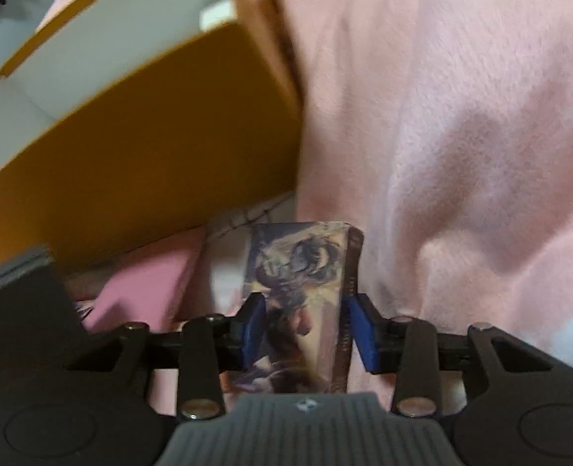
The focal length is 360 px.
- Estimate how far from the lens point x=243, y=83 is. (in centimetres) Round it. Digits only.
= 14
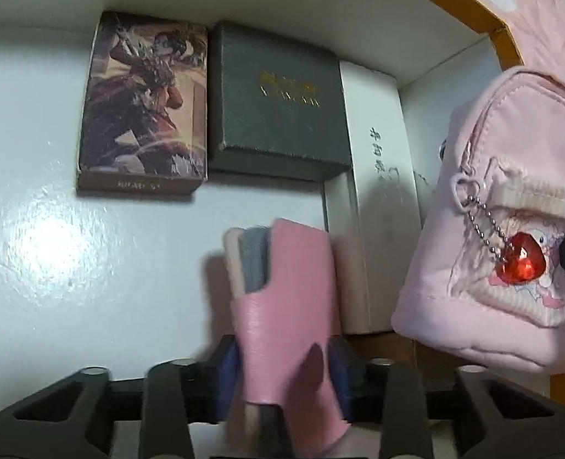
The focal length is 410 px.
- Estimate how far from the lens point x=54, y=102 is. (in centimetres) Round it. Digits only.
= 16
